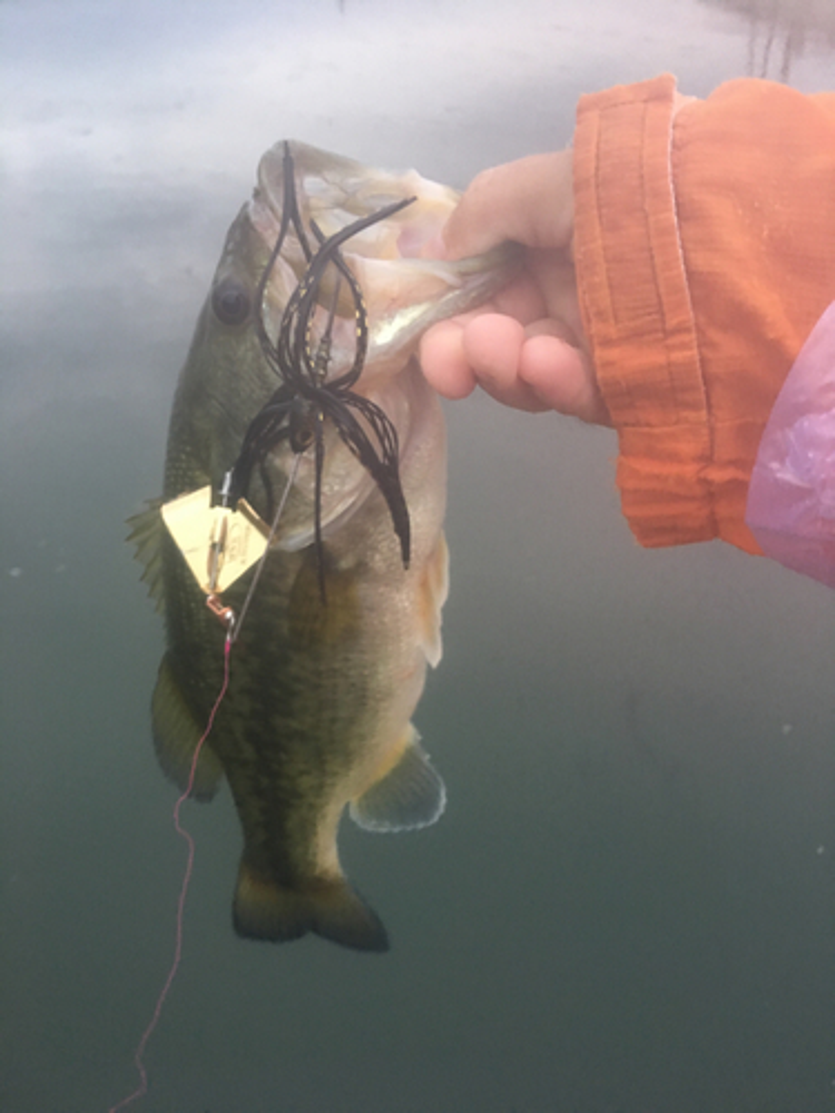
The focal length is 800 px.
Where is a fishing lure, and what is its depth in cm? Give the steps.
Pixel: (310, 377)
Edge pixels: (288, 145), (323, 595)
Size in pixels = sqrt((323 - 288)^2 + (595 - 145)^2) = 451 px
Actual size ≈ 12.0 cm
Depth = focal length * actual size / size in pixels = 800 * 12.0 / 451 = 21.3 cm
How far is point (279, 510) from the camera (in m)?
0.234
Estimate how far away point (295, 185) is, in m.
0.208
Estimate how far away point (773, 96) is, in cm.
17.9
